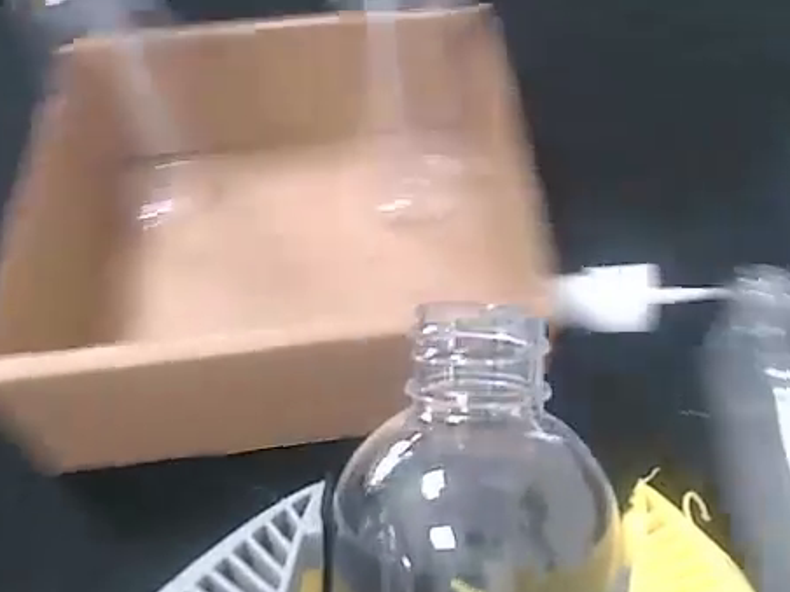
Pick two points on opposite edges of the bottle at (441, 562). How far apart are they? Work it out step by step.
Real size ≈ 4.0 cm
Edges: (332, 562), (623, 562)
Size in the image = 623 − 332 = 291 px
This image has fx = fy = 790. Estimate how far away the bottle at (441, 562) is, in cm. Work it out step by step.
Distance from the camera = focal length × real size / size in the image = 790 × 4.0 / 291 = 10.9 cm
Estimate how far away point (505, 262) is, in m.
0.287
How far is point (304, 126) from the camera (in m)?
0.349
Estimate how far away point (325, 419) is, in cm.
23.4
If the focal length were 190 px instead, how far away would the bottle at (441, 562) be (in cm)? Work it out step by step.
Distance from the camera = focal length × real size / size in the image = 190 × 4.0 / 291 = 2.6 cm
